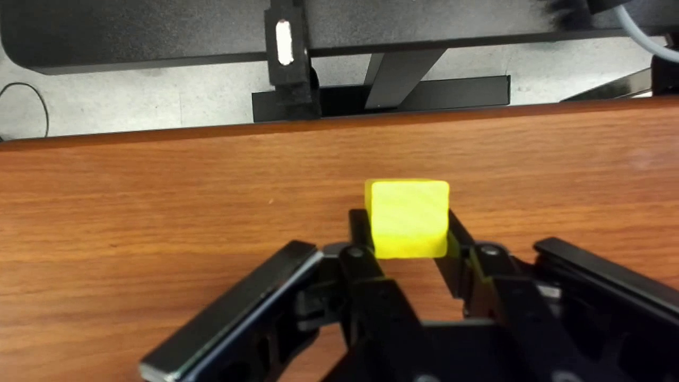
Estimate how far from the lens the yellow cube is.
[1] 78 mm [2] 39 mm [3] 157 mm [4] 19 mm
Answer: 3
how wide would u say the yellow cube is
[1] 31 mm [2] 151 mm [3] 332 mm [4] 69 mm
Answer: 1
